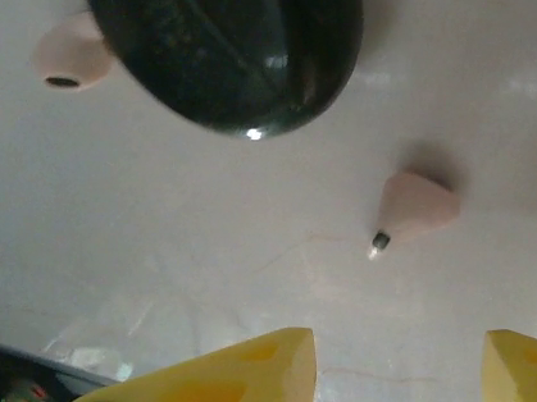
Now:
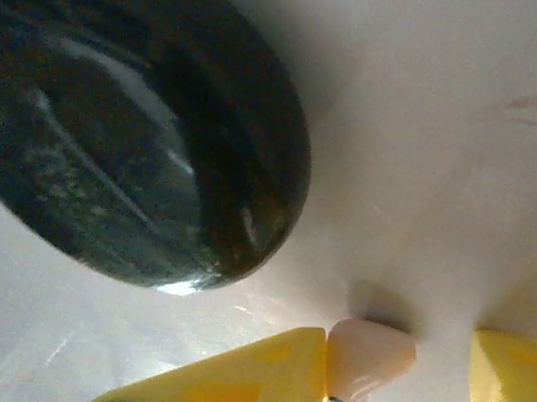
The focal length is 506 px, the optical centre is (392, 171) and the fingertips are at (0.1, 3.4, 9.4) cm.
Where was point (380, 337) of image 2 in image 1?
[424, 191]
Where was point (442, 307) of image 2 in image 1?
[478, 159]
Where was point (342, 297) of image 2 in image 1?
[394, 152]
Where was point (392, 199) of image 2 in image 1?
[432, 54]
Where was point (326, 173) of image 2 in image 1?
[377, 35]
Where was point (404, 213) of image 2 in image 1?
[442, 65]
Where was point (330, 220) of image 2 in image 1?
[381, 80]
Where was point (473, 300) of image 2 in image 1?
[504, 152]
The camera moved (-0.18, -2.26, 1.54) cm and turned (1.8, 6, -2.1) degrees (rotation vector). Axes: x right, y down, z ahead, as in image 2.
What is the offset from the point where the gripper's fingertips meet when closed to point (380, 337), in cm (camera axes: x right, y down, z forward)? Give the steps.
In image 1: (424, 191)
Lens distortion: small
Without the rotation = (424, 191) rotated by (-1.8, -6, 2.1) degrees = (370, 207)
Parallax in y = 207 - 337 = -130 px
Pixels from centre = 207 - 171 = 36 px
Depth = (focal length × move down - pixels from centre × move ahead) / parallax = (506 × (-2.26) - 36 × 1.54) / (-130) = (-1143.56 - 55.44) / (-130) = -1199 / (-130) = 9.2 cm
Right of the camera = (x - centre x) × depth / focal length = (380 - 392) × 9.2 / 506 = -0.2 cm
Down from the camera = (y - centre y) × depth / focal length = (337 - 171) × 9.2 / 506 = 3.0 cm
Offset = (right, down, depth) - fingertips = (-0.2, 3.0, 9.2) - (0.1, 3.4, 9.4) = (-0.3, -0.4, -0.2) cm
Between the fingers? yes
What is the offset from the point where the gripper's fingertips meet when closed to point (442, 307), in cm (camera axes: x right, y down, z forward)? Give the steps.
In image 1: (478, 159)
Lens distortion: small
Without the rotation = (478, 159) rotated by (-1.8, -6, 2.1) degrees = (424, 177)
Parallax in y = 177 - 307 = -130 px
Pixels from centre = 177 - 171 = 6 px
Depth = (focal length × move down - pixels from centre × move ahead) / parallax = (506 × (-2.26) - 6 × 1.54) / (-130) = (-1143.56 - 9.24) / (-130) = -1152.8 / (-130) = 8.9 cm
Right of the camera = (x - centre x) × depth / focal length = (442 - 392) × 8.9 / 506 = 0.9 cm
Down from the camera = (y - centre y) × depth / focal length = (307 - 171) × 8.9 / 506 = 2.4 cm
Offset = (right, down, depth) - fingertips = (0.9, 2.4, 8.9) - (0.1, 3.4, 9.4) = (0.8, -1.0, -0.5) cm
Between the fingers? maybe
